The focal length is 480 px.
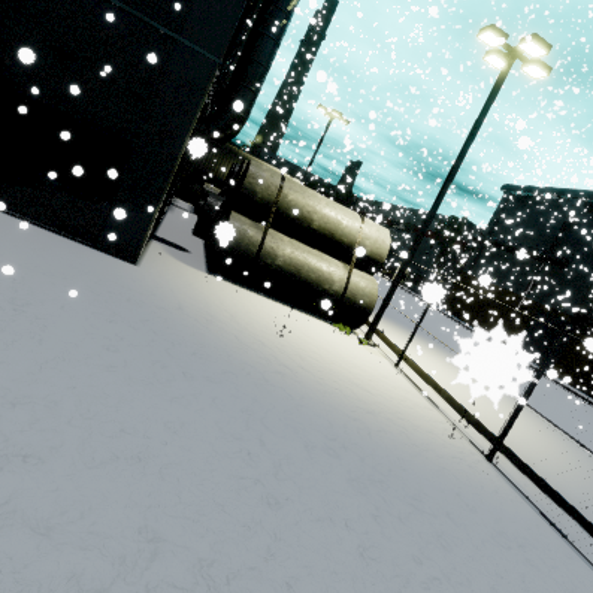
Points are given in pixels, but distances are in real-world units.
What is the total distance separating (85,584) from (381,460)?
4928mm

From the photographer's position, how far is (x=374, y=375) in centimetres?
1205

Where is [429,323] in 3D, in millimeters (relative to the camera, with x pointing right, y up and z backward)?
(9656, -2002, -34063)

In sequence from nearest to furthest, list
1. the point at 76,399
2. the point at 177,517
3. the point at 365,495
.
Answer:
the point at 177,517, the point at 76,399, the point at 365,495

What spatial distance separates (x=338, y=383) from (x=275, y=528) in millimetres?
5578

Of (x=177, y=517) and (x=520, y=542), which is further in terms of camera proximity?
(x=520, y=542)

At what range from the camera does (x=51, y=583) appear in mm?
3099

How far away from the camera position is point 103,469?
435 cm

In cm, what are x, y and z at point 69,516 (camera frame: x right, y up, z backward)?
(-172, -168, -368)

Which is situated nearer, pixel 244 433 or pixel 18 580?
pixel 18 580

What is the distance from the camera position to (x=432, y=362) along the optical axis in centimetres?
1707

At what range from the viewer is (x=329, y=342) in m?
13.3

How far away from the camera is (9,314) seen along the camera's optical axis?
641cm

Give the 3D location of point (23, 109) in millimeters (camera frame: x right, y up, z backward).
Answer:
(-3367, 2298, -6115)

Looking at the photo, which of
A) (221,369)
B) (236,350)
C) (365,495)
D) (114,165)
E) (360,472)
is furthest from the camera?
(114,165)

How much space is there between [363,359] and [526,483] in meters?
5.17

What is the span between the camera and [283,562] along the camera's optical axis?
419 cm

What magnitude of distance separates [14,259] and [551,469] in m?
11.8

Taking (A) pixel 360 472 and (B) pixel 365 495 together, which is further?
(A) pixel 360 472

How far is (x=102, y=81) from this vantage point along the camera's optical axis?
10.8 meters

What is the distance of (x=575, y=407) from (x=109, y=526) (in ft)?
96.1

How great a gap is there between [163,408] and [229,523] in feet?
6.28

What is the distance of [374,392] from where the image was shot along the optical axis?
10.6 metres
